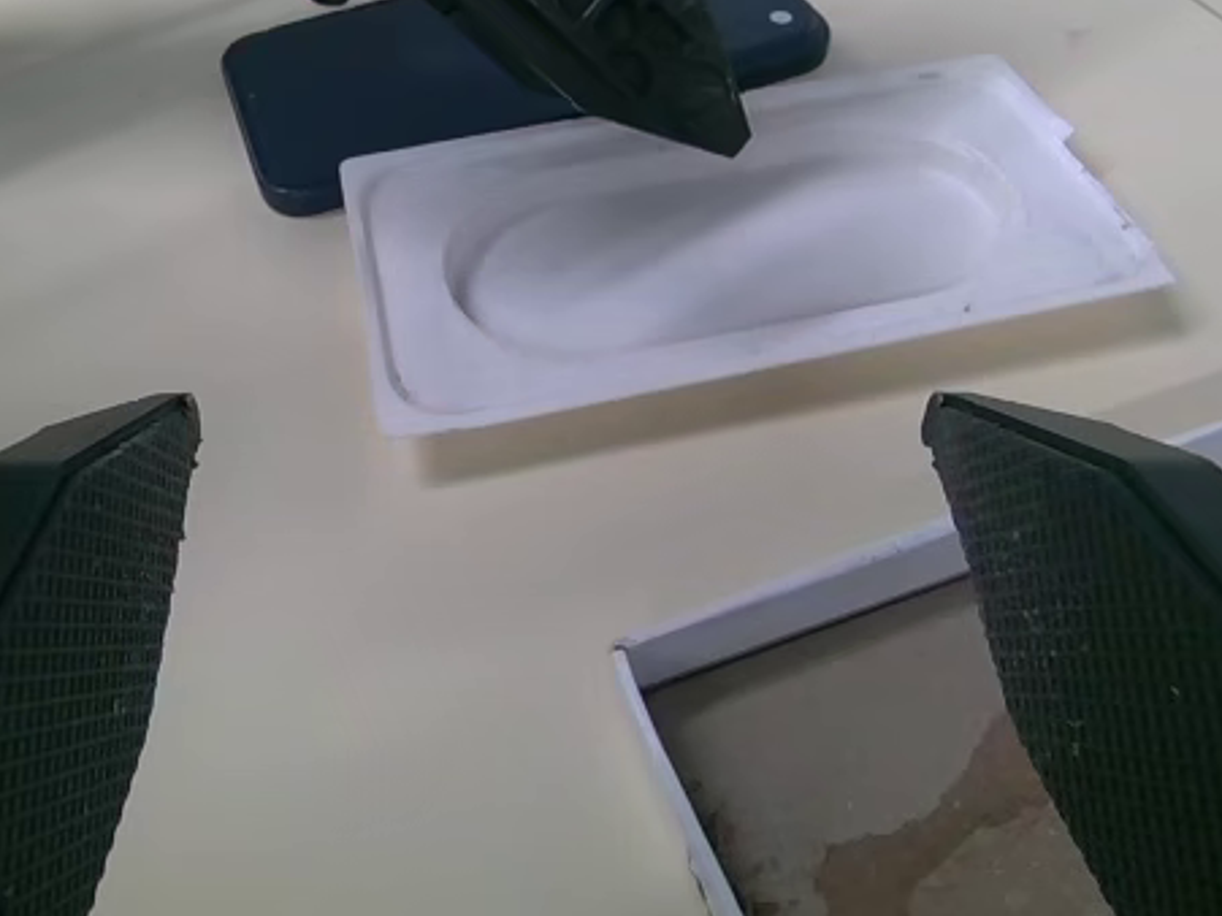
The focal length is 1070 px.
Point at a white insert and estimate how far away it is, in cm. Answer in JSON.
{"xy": [567, 264], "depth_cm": 24.1}
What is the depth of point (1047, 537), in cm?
8.2
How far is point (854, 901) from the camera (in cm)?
15.0
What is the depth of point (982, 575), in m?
0.094
